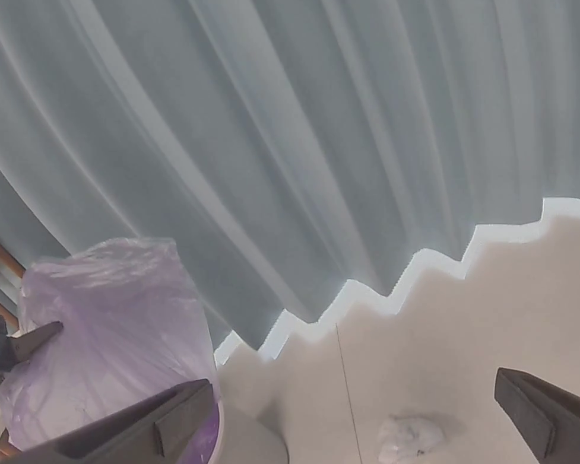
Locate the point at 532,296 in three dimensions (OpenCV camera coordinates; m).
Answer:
(0.517, 0.143, 0.522)

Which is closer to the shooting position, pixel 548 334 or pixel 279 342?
pixel 548 334

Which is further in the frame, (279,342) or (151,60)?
(279,342)

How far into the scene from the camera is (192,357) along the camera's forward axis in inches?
17.36

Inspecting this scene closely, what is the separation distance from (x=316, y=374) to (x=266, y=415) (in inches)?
6.16

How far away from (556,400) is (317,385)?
2.256ft

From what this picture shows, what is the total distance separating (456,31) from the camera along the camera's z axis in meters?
0.397

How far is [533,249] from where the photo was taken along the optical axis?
0.595m

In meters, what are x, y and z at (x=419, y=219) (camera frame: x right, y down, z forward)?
(0.295, -0.029, 0.664)

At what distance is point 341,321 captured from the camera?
769mm

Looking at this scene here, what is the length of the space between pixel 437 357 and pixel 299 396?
32.9 cm

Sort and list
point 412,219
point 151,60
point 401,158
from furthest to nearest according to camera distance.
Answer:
1. point 412,219
2. point 401,158
3. point 151,60

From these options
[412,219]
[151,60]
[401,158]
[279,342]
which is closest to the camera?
[151,60]

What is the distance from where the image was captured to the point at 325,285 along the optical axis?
2.478ft

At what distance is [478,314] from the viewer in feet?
1.884

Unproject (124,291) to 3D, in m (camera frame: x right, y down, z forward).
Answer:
(-0.216, 0.074, 0.383)

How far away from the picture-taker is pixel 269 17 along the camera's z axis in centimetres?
40.0

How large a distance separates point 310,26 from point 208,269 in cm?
51.9

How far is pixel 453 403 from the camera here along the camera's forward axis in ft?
1.566

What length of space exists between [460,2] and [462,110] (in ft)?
0.656

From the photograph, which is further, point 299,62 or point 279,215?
point 279,215

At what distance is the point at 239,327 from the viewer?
29.79 inches

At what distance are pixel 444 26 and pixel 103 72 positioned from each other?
0.601 metres
